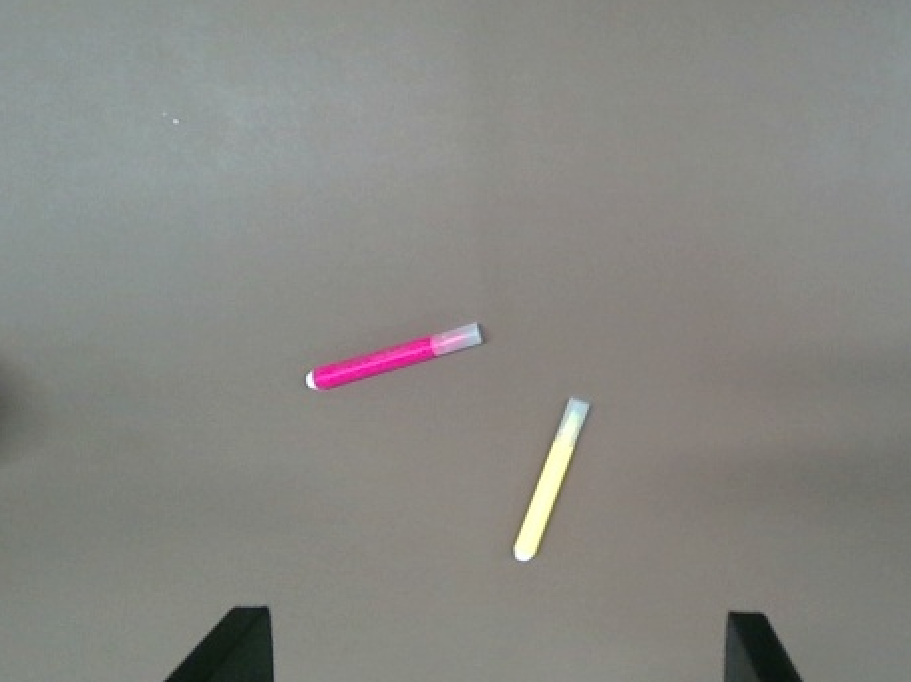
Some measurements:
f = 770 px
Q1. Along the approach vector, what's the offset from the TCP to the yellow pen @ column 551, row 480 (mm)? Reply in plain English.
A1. Close to 412 mm.

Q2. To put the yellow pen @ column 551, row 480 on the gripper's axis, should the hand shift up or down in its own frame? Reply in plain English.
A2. The gripper should go down.

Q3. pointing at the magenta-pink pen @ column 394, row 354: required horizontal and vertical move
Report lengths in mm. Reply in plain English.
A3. That's 106 mm left and 8 mm up.

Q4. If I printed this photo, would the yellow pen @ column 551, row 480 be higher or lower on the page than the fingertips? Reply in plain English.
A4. In the photo, the yellow pen @ column 551, row 480 appears higher than the fingertips.

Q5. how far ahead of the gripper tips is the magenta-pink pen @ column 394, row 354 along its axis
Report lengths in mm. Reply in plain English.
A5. 411 mm.

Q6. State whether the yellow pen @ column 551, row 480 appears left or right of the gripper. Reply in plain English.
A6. For the yellow pen @ column 551, row 480, it's right.

